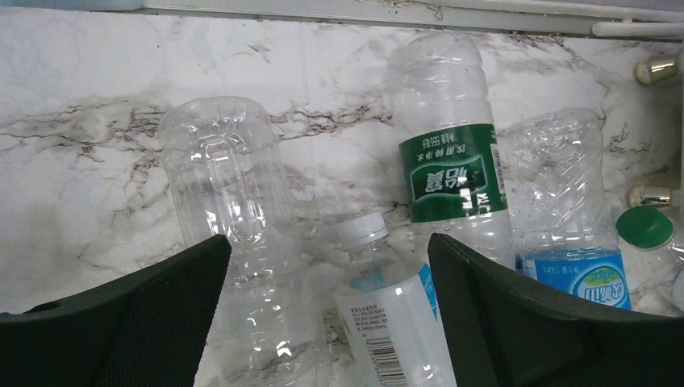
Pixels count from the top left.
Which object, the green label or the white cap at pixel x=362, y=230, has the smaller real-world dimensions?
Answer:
the white cap
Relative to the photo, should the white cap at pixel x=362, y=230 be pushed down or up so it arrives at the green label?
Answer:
up
